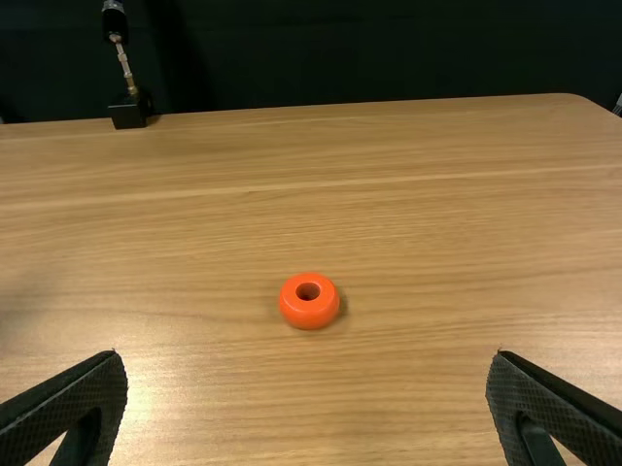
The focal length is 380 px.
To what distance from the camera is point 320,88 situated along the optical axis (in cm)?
69.4

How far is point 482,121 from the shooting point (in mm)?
525

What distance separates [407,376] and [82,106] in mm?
765

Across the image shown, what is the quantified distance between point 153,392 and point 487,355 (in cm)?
21.6

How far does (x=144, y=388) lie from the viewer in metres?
0.24

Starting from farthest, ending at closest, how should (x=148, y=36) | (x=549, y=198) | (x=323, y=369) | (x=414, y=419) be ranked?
(x=148, y=36)
(x=549, y=198)
(x=323, y=369)
(x=414, y=419)

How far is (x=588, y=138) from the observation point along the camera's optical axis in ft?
1.56

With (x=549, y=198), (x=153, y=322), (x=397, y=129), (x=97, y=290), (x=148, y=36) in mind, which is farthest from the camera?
(x=148, y=36)

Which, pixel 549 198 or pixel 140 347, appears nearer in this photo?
pixel 140 347

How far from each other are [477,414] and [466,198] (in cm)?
22.7

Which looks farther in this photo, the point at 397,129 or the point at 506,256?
the point at 397,129

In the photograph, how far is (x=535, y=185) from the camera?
39.8cm

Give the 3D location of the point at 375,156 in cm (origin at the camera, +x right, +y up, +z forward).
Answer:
(8.6, 9.5, 45.9)

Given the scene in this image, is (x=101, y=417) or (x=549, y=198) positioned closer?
(x=101, y=417)

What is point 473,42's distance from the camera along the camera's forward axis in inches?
25.23

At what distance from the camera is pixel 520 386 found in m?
0.08

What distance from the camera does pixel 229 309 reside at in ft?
0.93

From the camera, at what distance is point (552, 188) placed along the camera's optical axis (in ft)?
1.28

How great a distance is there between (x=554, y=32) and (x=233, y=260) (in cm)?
67.7

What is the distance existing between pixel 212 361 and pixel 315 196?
0.675ft

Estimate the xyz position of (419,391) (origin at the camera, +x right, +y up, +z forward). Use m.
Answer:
(0.070, -0.096, 0.229)

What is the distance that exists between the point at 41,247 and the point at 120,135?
0.24 meters

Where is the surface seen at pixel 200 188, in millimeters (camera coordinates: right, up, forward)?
(-115, 51, 417)
